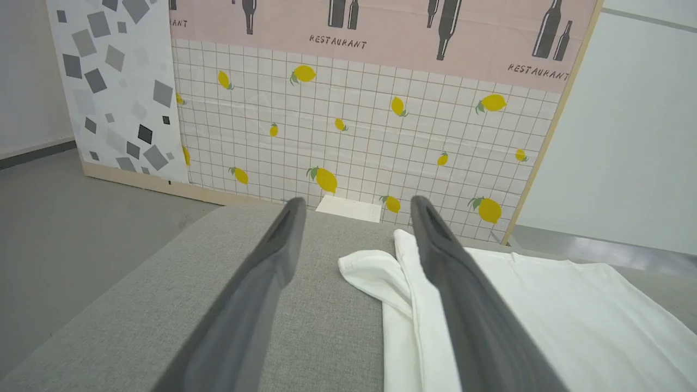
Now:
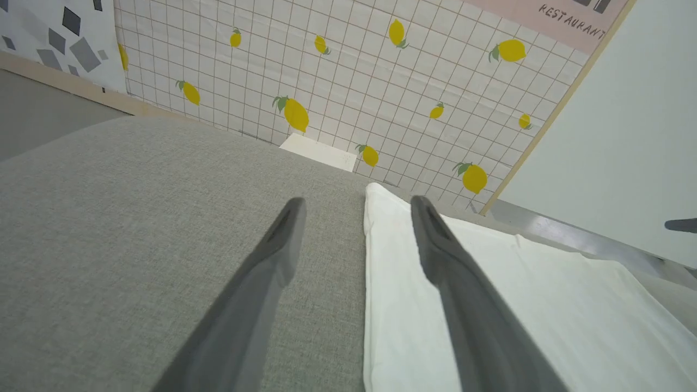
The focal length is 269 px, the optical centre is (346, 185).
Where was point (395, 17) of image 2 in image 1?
[394, 95]
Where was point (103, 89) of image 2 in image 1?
[169, 182]
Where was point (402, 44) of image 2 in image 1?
[403, 114]
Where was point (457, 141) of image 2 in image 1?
[466, 181]
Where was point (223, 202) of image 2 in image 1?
[304, 255]
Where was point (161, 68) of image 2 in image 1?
[216, 160]
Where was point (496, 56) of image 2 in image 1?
[482, 109]
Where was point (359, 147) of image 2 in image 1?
[382, 198]
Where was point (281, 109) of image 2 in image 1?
[313, 177]
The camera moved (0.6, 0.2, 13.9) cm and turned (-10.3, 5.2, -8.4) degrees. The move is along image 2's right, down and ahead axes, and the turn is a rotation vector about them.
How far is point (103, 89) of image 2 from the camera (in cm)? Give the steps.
Match in image 1: (169, 182)
Lens distortion: too large to triangulate
Estimated depth ≈ 85.9 cm
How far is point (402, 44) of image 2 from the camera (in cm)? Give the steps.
Match in image 1: (403, 114)
Lens distortion: small
With the camera's turn undone = (403, 114) rotated by (10.3, -5.2, 8.4) degrees = (395, 69)
Disparity in y = 69 - 44 = 25 px
Pixels from centre = 69 - 185 = -116 px
Depth = (focal length * move down - pixels from centre * move ahead) / disparity = (269 * 0.2 - (-116) * 13.9) / 25 = (53.8 - (-1612.4)) / 25 = 1666.2 / 25 = 66.6 cm
